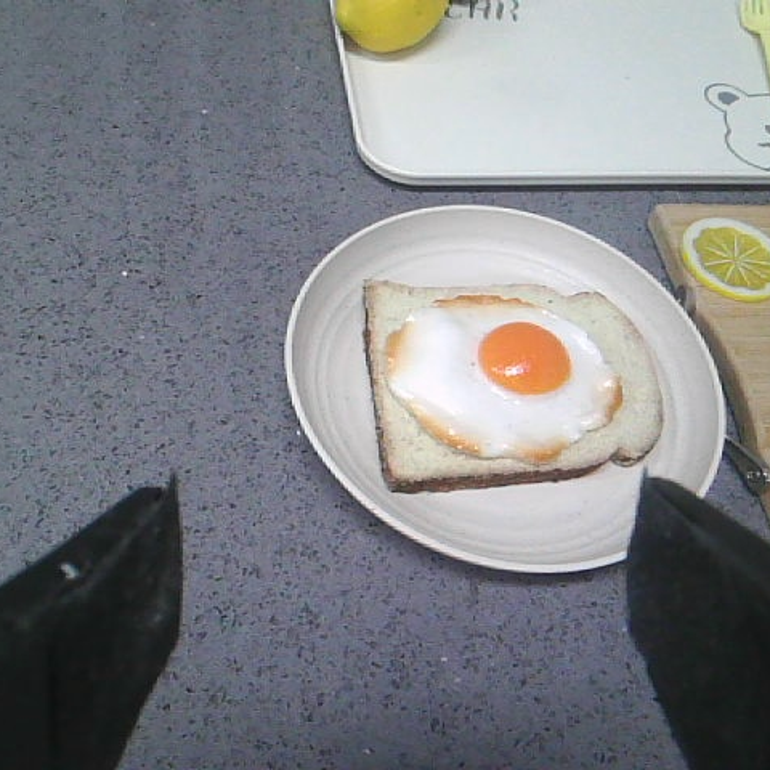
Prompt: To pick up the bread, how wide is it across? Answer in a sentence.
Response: The estimated width of the bread is 0.134 m.

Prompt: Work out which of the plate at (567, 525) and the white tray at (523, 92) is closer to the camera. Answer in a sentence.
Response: Between the plate at (567, 525) and the white tray at (523, 92), the one that comes first in depth is the plate.

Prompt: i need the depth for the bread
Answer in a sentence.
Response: The camera is separated from the bread by 0.323 m.

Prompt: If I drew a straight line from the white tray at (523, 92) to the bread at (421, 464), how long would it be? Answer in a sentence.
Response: The vector from the white tray at (523, 92) to the bread at (421, 464) has a length of 0.302 m.

